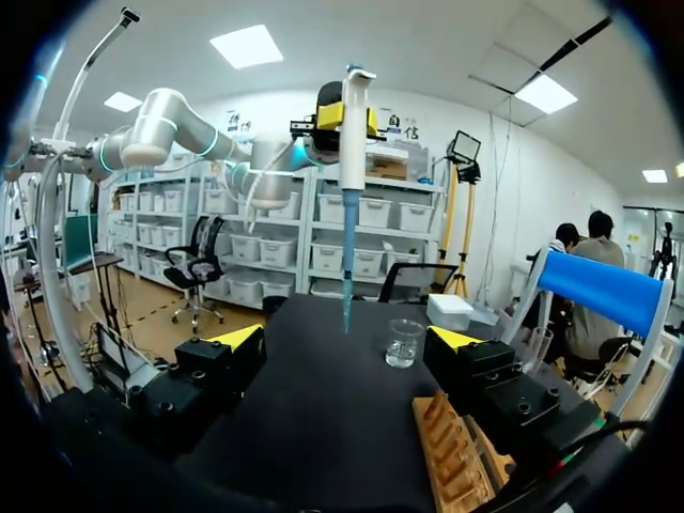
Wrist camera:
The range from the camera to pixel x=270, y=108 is 7.4 ft.
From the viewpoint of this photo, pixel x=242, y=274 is 7.1 ft away.
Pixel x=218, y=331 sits 5.3 ft from the camera.
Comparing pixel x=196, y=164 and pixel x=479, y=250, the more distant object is pixel x=479, y=250.
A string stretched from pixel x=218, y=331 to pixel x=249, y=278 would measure 2.1 ft.
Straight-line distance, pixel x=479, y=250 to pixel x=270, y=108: 9.9 ft.
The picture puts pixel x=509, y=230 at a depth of 7.4 ft.
